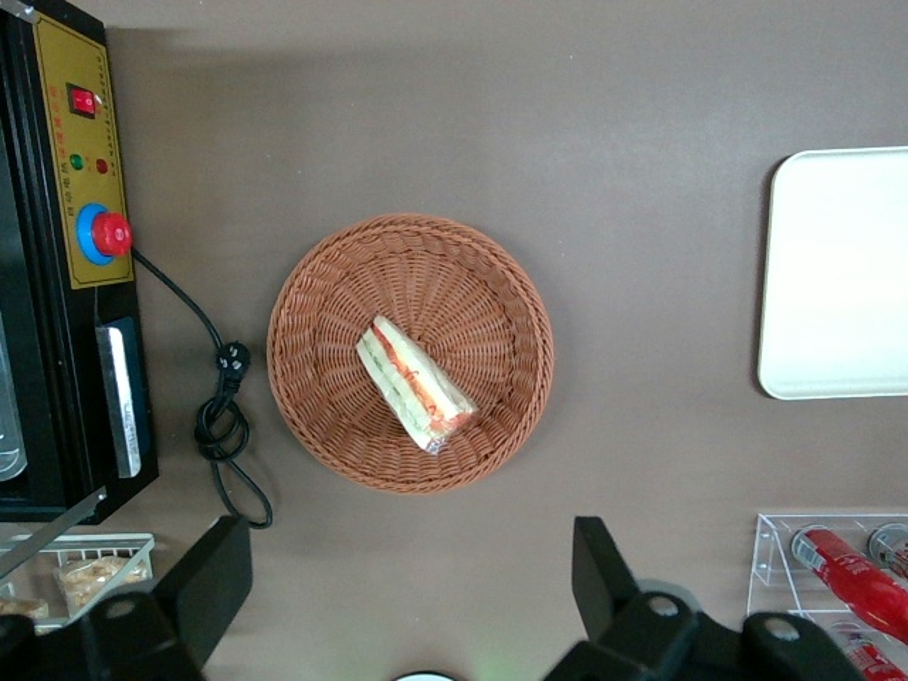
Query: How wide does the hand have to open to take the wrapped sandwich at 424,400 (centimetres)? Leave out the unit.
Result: 5.9
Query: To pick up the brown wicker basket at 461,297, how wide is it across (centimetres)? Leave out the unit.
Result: 28.8
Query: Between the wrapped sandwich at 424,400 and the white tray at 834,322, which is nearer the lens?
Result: wrapped sandwich
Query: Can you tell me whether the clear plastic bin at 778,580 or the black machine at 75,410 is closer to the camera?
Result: black machine
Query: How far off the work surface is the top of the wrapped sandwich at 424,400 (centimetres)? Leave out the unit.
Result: 12.8
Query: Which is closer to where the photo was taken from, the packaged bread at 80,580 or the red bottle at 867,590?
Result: red bottle
